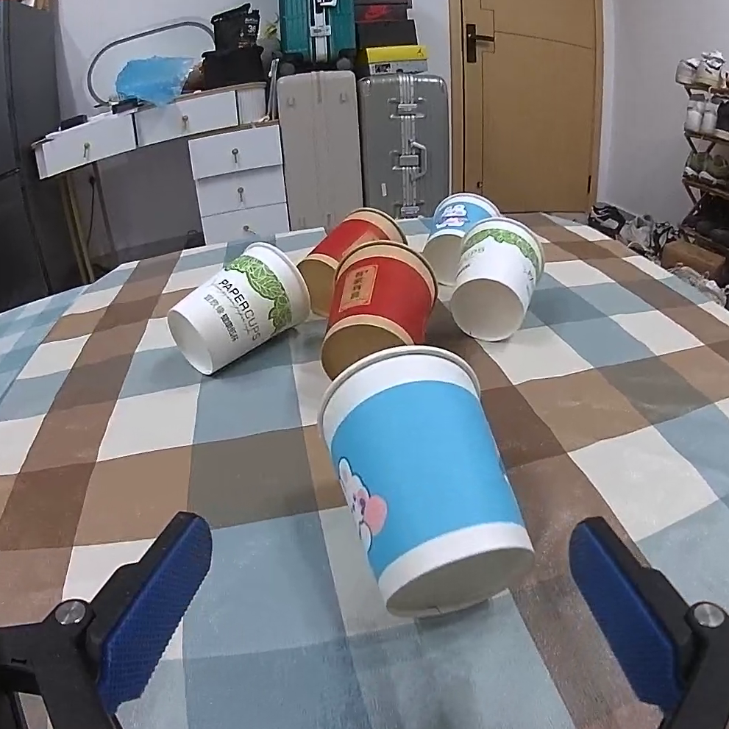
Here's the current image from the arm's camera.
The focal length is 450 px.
Operator: Can u tell how long the blue paper cup near 407,433 is
Robot: 11.0cm
Operator: From this photo, how wide is the blue paper cup near 407,433?
Robot: 6.1cm
